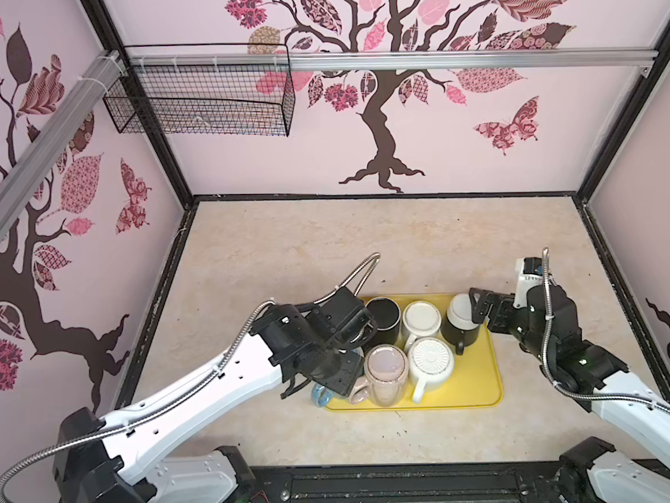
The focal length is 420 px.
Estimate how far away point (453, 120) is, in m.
1.106
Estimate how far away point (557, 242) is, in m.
1.137
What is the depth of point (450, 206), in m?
1.234
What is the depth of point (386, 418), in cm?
84.7
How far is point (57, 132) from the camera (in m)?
0.718
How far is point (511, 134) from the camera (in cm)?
115.2
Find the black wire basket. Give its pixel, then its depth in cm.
(159, 88), 96.6 cm
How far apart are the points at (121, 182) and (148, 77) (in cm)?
24.8
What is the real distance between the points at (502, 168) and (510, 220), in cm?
16.0
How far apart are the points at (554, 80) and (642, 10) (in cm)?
21.0
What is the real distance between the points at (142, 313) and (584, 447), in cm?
99.6
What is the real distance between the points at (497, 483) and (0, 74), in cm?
107.2
